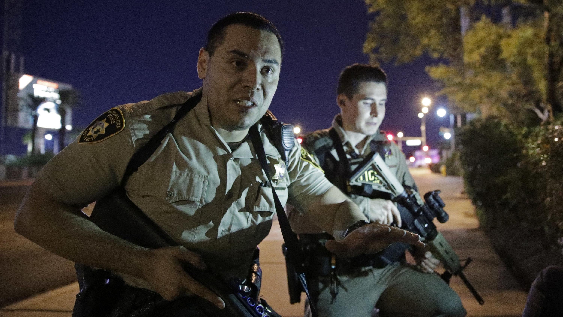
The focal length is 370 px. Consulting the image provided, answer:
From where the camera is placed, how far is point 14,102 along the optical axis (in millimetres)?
48969

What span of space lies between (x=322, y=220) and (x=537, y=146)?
2361 mm

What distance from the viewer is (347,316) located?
2.05m

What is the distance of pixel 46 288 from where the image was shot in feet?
12.8

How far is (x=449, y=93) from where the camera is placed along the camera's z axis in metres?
9.86

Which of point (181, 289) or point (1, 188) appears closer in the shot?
point (181, 289)

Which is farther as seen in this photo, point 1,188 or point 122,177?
point 1,188

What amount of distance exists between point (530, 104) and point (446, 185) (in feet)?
23.3

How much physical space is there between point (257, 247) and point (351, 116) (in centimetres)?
128

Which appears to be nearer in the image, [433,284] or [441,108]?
[433,284]

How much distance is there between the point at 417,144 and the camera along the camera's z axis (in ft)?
200

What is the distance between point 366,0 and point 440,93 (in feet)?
12.3

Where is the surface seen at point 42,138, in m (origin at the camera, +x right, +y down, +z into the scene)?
(-40.24, -3.37, 61.66)

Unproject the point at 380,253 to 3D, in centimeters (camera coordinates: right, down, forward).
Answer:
(59, 57, 219)

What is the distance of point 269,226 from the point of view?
5.84 feet

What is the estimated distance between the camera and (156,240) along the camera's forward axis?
1.42m

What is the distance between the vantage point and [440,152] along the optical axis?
27.8m

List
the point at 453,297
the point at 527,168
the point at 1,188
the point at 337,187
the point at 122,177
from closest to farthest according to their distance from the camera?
the point at 122,177, the point at 453,297, the point at 337,187, the point at 527,168, the point at 1,188

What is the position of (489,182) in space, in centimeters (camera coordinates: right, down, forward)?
(326, 38, 574)

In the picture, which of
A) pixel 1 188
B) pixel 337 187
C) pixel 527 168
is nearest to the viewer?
pixel 337 187

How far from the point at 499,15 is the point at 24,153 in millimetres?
44224

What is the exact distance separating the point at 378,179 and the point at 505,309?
189 centimetres

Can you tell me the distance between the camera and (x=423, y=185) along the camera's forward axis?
44.9 ft
